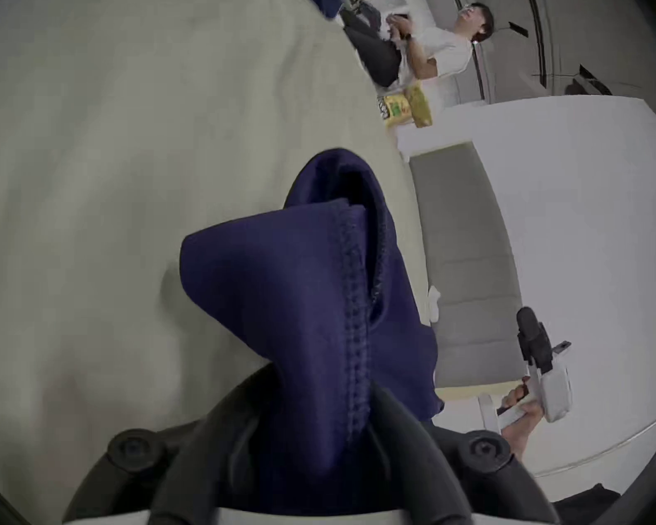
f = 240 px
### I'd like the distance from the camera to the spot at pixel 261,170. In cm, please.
15.9 centimetres, roughly.

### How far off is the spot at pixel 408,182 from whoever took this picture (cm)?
About 97.5 centimetres.

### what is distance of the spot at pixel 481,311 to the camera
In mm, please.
Somewhere near 750 millimetres.

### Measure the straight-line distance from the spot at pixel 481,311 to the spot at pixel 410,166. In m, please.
Estimated: 0.789 metres.

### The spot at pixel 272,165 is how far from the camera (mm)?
Its depth is about 170 millimetres.

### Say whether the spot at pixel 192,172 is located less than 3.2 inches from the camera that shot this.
No

